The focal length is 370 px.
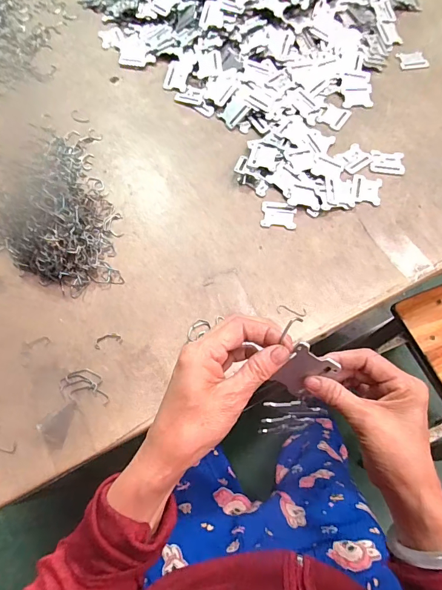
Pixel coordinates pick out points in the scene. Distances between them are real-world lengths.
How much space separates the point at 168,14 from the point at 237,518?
0.871 meters

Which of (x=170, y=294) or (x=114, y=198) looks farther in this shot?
(x=114, y=198)

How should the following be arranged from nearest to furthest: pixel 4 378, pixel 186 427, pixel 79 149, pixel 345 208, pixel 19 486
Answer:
1. pixel 186 427
2. pixel 19 486
3. pixel 4 378
4. pixel 345 208
5. pixel 79 149

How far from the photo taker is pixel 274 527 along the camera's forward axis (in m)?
0.492

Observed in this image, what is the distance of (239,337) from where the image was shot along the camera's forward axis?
0.264 meters

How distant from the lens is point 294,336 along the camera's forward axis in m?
0.474

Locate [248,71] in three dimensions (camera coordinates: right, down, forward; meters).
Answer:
(0.048, -0.386, 0.633)

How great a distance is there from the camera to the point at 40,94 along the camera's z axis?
0.656 meters

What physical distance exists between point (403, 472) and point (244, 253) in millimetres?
336

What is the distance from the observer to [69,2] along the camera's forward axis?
0.774 m

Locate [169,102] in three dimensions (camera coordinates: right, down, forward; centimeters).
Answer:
(-9.2, -34.1, 64.8)

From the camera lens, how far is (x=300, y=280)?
19.91 inches

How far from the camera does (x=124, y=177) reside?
1.916 feet

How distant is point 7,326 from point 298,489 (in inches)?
20.08

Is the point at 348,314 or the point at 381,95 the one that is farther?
the point at 381,95

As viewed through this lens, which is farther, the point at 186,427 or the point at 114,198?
the point at 114,198

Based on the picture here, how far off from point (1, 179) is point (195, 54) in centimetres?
40.0

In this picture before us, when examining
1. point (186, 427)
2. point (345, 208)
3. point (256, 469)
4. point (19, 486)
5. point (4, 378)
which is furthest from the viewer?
point (256, 469)

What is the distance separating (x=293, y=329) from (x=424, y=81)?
1.782ft

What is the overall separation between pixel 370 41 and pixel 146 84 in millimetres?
423

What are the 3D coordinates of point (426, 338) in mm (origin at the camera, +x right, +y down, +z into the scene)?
(358, 76, 636)

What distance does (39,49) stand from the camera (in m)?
0.709

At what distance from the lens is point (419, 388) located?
28.0 centimetres
